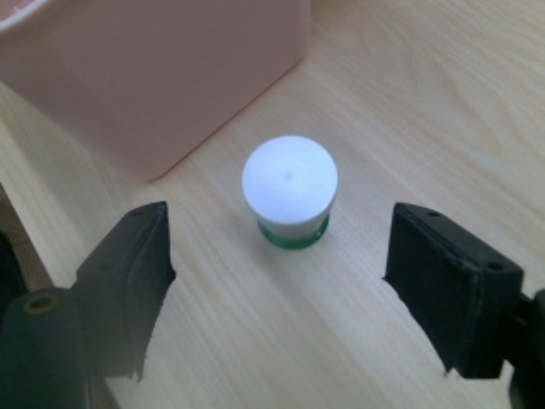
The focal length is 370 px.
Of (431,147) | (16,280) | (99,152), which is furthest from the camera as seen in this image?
(16,280)

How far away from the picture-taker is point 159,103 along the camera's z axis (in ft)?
0.56

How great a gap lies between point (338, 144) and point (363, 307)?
3.67 inches

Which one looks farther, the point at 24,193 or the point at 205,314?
the point at 24,193

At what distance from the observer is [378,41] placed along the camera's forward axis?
24.1 centimetres

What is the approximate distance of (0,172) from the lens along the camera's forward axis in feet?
0.77

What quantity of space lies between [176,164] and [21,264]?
168 millimetres

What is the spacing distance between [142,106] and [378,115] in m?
0.14

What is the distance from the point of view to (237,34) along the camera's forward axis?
6.83 inches

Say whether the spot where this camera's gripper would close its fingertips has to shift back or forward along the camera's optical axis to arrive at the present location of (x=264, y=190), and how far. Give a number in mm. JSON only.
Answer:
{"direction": "forward", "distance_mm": 44}

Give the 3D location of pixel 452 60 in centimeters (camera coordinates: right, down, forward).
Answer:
(10.8, -8.7, 23.1)

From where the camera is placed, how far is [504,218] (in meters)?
0.20

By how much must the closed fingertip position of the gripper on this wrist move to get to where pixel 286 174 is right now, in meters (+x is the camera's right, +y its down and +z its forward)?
(0.005, -0.019, 0.046)

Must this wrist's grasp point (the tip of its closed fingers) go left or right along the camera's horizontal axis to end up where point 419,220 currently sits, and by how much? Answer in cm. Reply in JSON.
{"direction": "right", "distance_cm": 3.5}

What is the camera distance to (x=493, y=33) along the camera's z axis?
0.23m

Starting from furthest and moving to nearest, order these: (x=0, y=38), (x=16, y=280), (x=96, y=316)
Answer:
1. (x=16, y=280)
2. (x=0, y=38)
3. (x=96, y=316)

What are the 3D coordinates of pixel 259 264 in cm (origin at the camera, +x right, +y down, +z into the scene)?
(-0.7, 3.3, 20.2)

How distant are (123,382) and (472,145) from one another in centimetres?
22.9

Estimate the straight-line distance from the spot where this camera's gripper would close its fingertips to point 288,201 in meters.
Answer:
0.04

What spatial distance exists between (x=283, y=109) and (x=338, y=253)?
94mm

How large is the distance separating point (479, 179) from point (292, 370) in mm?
141

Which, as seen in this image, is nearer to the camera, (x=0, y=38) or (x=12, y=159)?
(x=0, y=38)

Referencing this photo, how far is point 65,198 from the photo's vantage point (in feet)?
0.74

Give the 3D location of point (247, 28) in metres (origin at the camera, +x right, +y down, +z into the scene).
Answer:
(-0.012, -0.084, 0.175)

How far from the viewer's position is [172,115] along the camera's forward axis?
18.3 centimetres

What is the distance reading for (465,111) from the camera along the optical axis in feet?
0.72

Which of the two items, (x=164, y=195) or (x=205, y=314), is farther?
(x=164, y=195)
